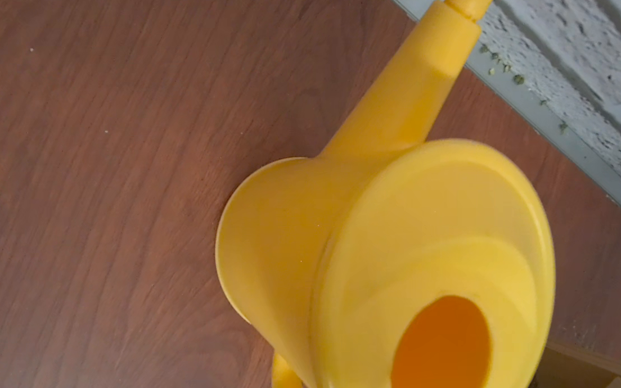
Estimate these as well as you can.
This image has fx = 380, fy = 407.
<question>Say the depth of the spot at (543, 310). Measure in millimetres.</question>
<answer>126</answer>
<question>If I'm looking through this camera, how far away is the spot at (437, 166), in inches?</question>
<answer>4.2</answer>
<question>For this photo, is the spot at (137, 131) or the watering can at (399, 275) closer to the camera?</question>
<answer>watering can at (399, 275)</answer>
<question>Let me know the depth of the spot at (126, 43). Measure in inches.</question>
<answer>7.3</answer>
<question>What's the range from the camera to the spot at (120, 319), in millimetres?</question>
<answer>186</answer>
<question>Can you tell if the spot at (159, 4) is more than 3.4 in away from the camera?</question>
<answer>Yes</answer>
